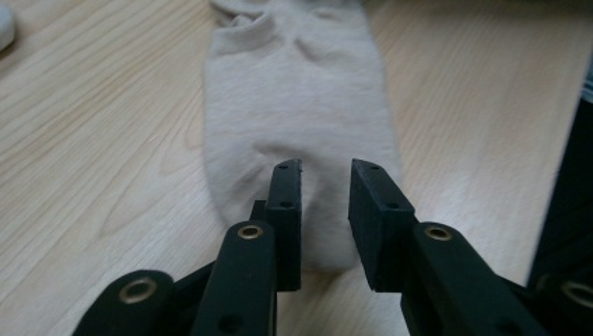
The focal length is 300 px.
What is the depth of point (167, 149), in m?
0.13
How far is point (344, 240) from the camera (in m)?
0.10
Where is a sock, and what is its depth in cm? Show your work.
Pixel: (297, 100)
Edges: (206, 135), (393, 135)
Span in the image = 393 - 206 = 187 px
True span: about 8.5 cm
Depth = focal length * true span / span in the image = 300 * 8.5 / 187 = 13.6 cm
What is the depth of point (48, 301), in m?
0.10
